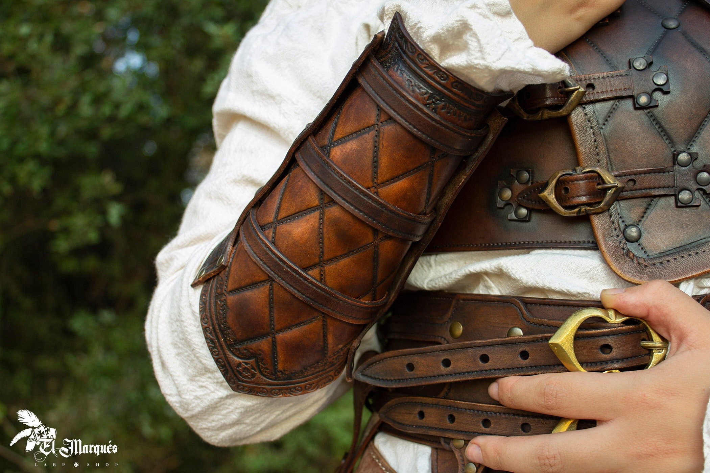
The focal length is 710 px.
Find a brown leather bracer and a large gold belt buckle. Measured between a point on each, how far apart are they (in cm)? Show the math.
Brown leather bracer: pixel (341, 219), depth ≈ 41.4 cm
Large gold belt buckle: pixel (568, 345), depth ≈ 40.9 cm
Gap in the image plane ≈ 14.9 cm
Depth gap = 41.4 − 40.9 = 0.5 cm
Total distance = √(gap in the image plane² + depth gap²) = √(14.9² + 0.5²) = 14.9 cm
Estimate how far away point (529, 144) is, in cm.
45.4
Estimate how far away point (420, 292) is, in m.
0.501
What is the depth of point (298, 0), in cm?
53.8
